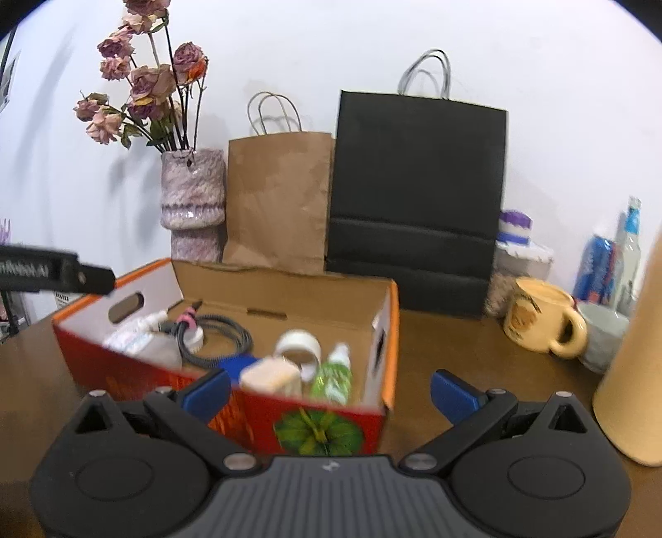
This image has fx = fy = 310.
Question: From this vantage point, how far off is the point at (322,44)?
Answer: About 429 mm from the camera.

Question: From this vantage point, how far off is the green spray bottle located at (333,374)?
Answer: About 260 mm from the camera.

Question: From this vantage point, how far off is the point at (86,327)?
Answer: About 257 mm from the camera.

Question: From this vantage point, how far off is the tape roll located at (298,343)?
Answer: About 275 mm from the camera.

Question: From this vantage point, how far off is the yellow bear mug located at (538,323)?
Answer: About 346 mm from the camera.

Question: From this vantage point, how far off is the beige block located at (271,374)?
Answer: About 231 mm from the camera.

